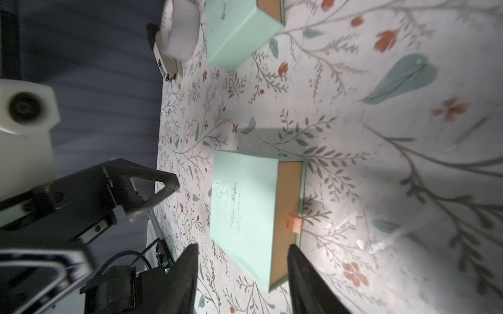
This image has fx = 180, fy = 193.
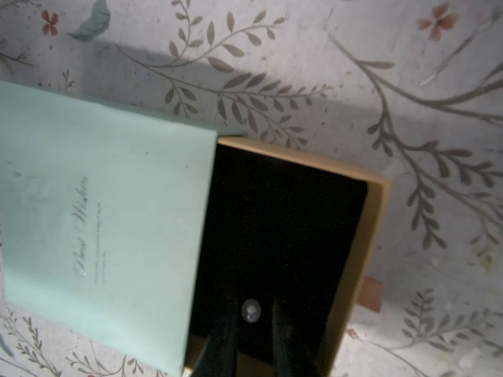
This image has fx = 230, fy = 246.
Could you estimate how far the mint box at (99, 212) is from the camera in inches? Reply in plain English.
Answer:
Looks like 3.7 inches.
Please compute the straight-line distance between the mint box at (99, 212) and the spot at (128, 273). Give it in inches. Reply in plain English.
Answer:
~1.0 inches
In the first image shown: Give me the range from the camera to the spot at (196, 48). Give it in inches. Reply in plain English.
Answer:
Its depth is about 12.9 inches.
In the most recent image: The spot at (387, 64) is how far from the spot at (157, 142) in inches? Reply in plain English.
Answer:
That's roughly 3.5 inches.
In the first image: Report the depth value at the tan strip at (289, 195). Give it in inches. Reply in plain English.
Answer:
That's 5.3 inches.
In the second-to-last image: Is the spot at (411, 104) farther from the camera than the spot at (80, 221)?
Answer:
no
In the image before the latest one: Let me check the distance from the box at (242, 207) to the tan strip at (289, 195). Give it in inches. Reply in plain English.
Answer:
Approximately 1.6 inches.
